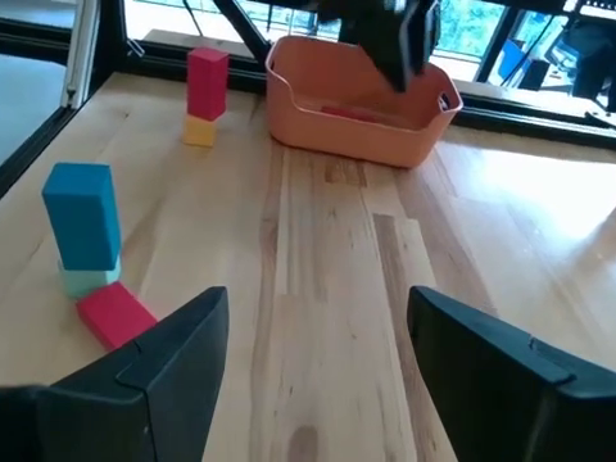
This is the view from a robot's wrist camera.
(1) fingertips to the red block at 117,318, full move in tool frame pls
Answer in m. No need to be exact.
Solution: Measured from the fingertips in the end effector's frame, the red block at 117,318 lies 0.11 m left, 0.08 m down and 0.12 m forward.
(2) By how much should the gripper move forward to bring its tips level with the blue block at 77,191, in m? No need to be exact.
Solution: Roughly 0.12 m ahead of the tips.
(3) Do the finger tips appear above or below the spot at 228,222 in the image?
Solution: In the image, the finger tips are below the spot at 228,222.
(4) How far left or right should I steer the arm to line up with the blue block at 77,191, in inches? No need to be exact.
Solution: Just about 5 in left.
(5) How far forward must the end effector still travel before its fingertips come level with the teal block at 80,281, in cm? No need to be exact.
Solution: 14 cm along the approach axis.
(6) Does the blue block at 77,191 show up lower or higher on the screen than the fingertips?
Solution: In the picture, the blue block at 77,191 appears higher than the fingertips.
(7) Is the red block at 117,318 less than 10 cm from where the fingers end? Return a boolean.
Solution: False
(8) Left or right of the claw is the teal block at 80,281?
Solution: It's left for the teal block at 80,281.
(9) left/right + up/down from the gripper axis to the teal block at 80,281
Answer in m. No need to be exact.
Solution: It's 0.14 m left and 0.07 m down in the gripper's frame.
